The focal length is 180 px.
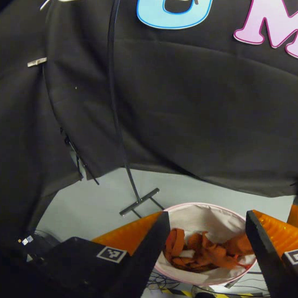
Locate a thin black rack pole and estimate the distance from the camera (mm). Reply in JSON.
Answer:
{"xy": [113, 99], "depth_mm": 521}

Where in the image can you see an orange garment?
(204, 253)

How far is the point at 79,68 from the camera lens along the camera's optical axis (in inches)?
29.26

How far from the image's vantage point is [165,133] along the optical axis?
88.9 cm

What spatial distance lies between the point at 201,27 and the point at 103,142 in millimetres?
894

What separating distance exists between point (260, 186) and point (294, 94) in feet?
2.312

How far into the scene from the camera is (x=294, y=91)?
1.458ft

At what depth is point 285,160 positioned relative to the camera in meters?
0.704

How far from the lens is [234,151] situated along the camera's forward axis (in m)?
0.794

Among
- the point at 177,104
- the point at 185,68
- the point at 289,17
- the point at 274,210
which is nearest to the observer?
the point at 289,17

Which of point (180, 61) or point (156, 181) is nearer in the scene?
point (180, 61)

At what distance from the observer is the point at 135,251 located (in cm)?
8.6

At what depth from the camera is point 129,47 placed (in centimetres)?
60.2

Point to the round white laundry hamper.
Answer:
(215, 216)

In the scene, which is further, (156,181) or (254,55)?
(156,181)

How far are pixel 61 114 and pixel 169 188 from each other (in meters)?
0.853

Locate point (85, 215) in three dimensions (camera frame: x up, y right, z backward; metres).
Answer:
(-0.514, -0.489, -1.086)

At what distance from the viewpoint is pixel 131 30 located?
544mm

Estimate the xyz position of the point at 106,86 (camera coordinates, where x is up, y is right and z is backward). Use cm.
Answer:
(33.6, -23.3, -80.3)

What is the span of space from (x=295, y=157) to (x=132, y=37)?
1029mm
